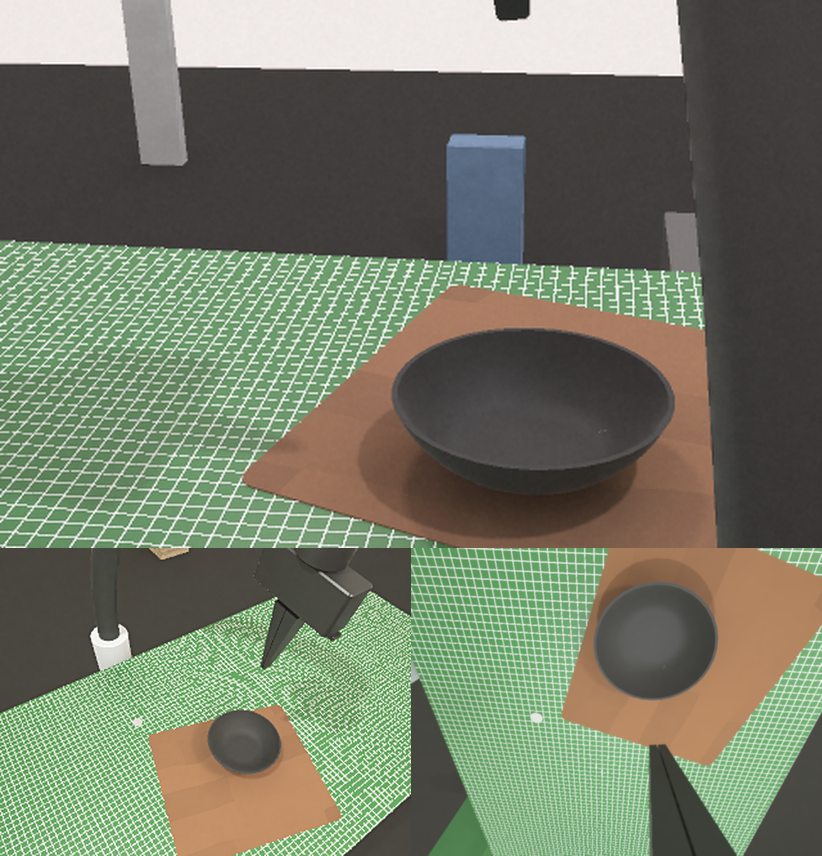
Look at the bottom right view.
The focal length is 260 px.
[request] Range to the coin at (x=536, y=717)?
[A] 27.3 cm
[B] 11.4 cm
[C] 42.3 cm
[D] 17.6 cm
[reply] C
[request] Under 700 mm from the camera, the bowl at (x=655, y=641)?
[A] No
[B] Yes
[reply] B
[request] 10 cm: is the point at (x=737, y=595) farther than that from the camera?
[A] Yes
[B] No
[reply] A
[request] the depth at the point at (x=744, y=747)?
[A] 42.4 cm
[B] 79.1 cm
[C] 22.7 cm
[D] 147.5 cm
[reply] A
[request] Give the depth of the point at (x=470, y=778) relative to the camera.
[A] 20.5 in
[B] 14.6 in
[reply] A
